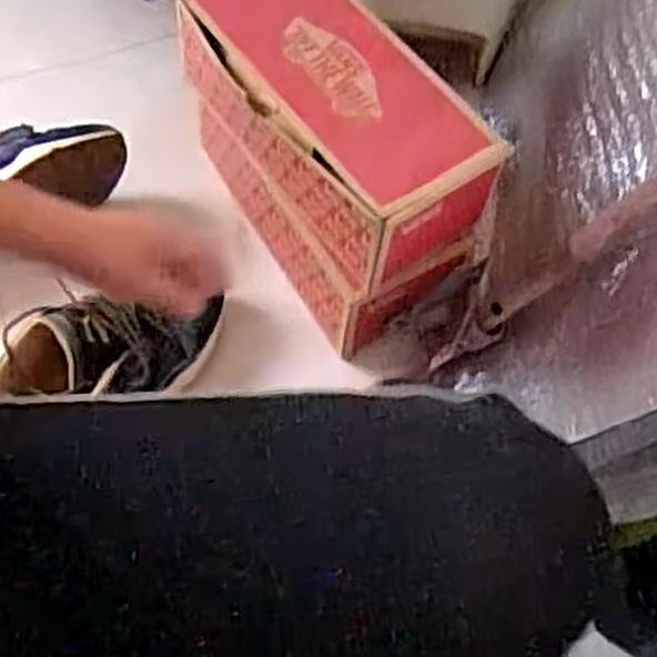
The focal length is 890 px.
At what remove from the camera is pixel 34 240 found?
0.484 metres

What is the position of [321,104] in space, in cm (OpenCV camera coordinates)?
(-0.6, -19.0, 74.1)

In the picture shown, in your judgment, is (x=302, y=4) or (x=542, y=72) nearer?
(x=302, y=4)

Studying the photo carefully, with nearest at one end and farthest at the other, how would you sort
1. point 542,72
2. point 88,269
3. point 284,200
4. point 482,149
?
point 88,269
point 482,149
point 284,200
point 542,72

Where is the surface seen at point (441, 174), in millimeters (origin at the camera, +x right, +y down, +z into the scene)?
(92, -125, 716)

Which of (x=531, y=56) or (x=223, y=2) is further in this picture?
(x=531, y=56)

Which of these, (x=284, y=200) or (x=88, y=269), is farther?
(x=284, y=200)

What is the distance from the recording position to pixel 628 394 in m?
0.607

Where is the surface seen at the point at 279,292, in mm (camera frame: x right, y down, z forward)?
(-50, -37, 885)

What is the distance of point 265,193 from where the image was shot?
0.872 m

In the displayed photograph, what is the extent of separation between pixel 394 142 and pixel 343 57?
95 mm

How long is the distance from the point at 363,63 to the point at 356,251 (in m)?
0.167

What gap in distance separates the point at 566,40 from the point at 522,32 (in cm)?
8.0

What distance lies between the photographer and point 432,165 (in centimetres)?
74.5

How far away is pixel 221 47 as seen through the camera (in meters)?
0.742

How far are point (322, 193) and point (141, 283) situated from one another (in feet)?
0.789

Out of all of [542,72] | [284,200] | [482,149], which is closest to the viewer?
[482,149]

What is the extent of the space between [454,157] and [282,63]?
0.594ft

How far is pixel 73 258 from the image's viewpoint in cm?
49.8

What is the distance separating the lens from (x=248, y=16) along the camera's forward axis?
794 mm

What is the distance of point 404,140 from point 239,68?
15.5 centimetres

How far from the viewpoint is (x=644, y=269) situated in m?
0.702

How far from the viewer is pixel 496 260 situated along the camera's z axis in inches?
33.31
